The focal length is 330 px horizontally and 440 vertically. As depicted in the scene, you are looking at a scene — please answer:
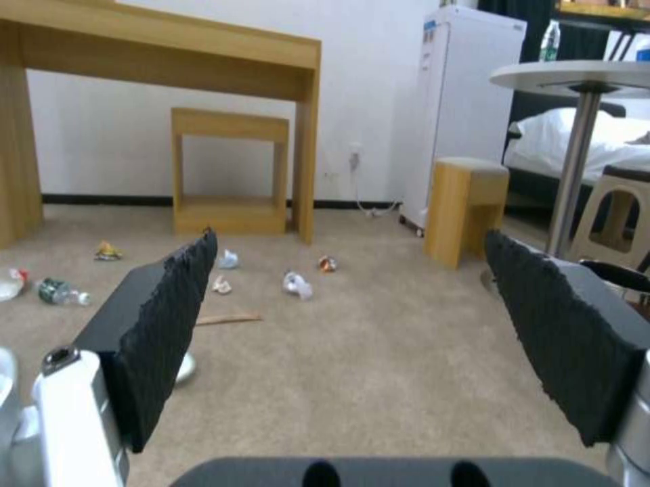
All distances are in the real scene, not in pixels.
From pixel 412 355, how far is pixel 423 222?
3.592 ft

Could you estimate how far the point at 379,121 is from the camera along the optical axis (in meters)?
2.361

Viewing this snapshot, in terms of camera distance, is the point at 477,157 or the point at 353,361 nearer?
the point at 353,361

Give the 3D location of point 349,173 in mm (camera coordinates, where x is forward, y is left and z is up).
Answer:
(2384, -161, 382)

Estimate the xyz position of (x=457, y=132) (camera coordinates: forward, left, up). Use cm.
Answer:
(190.4, -76.3, 48.8)

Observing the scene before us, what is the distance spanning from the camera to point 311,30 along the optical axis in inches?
82.49

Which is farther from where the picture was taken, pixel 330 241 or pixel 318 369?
pixel 330 241

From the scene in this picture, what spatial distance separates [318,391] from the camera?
0.841 meters

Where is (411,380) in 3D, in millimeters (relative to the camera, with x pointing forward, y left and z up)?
(913, -237, -290)

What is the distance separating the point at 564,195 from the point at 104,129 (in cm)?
236.8

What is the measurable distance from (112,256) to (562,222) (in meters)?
1.889

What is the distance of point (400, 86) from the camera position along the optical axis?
2.342 m

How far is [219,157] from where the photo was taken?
2.083m

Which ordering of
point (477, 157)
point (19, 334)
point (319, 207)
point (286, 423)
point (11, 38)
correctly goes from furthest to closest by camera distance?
1. point (319, 207)
2. point (477, 157)
3. point (11, 38)
4. point (19, 334)
5. point (286, 423)

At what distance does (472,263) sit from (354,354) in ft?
3.419

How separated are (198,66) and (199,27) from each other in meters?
0.315

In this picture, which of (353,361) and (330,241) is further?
(330,241)

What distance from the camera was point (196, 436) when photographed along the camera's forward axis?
0.691 metres

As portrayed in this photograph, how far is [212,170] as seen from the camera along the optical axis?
208.7 centimetres

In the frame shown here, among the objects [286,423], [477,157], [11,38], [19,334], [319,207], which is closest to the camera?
[286,423]

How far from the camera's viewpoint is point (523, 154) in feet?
8.356

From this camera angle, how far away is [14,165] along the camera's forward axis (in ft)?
4.569

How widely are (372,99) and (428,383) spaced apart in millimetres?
1755
